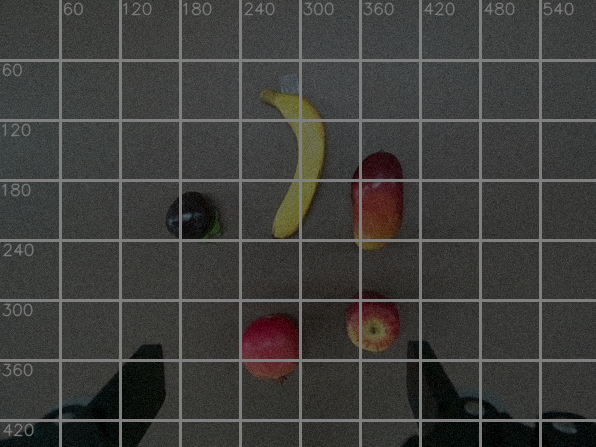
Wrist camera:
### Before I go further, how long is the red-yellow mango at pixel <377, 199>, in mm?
115 mm

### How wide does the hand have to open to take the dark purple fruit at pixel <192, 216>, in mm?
58 mm

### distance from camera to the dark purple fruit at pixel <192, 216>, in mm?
502 mm

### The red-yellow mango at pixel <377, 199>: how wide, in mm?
61 mm

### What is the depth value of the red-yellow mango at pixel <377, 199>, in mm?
481 mm

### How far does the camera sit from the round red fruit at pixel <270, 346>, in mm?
504 mm

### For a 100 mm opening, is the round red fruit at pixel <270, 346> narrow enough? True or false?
True

